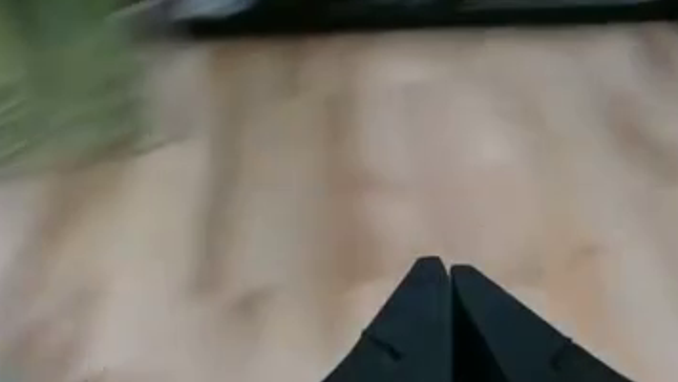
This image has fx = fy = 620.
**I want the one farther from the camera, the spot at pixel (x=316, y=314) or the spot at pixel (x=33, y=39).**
The spot at pixel (x=33, y=39).

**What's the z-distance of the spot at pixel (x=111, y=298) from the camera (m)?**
About 0.345 m.

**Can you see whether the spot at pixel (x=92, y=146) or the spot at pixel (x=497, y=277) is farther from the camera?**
The spot at pixel (x=92, y=146).

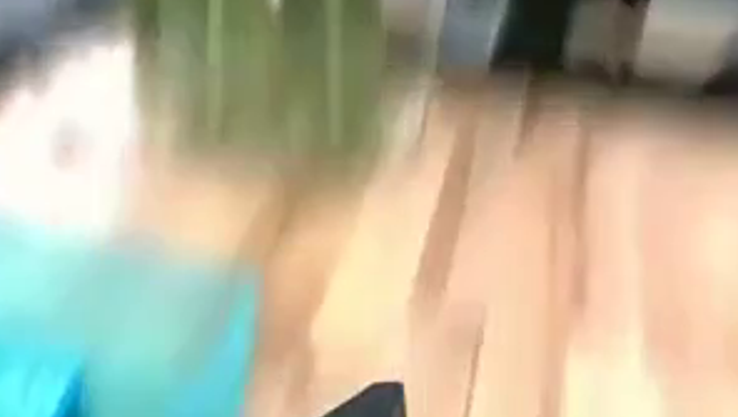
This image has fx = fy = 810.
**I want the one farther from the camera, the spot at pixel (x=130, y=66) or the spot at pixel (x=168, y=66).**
The spot at pixel (x=130, y=66).

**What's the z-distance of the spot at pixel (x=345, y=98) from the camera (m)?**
About 0.553 m.

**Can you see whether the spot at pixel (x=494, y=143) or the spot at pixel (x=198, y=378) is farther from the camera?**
The spot at pixel (x=494, y=143).

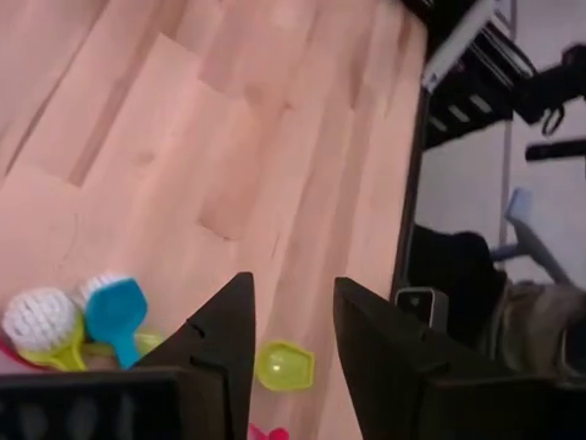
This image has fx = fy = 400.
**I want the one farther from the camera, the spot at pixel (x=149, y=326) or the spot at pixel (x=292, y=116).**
The spot at pixel (x=292, y=116).

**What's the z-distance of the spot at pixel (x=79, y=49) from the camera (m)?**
About 0.288 m.

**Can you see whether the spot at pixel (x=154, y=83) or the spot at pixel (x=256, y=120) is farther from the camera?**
The spot at pixel (x=256, y=120).

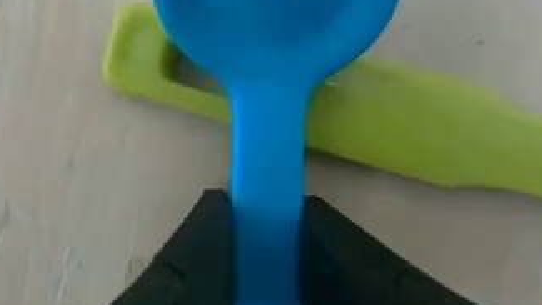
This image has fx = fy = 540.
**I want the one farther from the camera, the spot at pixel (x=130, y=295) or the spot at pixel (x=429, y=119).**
The spot at pixel (x=429, y=119).

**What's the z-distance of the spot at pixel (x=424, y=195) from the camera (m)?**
About 0.115 m.

